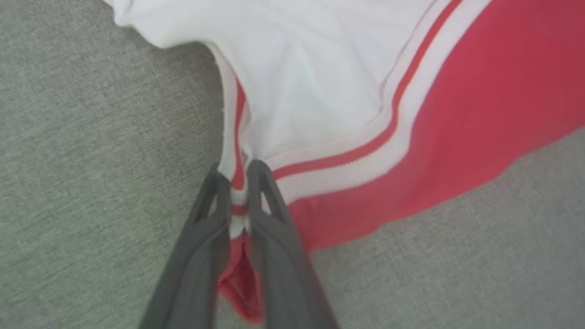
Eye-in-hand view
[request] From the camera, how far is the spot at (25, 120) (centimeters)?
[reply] 11.5
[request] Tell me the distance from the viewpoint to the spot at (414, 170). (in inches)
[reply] 5.4
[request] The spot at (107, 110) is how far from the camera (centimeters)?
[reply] 12.1
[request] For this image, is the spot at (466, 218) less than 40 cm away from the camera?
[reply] yes
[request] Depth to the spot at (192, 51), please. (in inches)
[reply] 5.1
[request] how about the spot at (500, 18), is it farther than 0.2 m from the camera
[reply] no
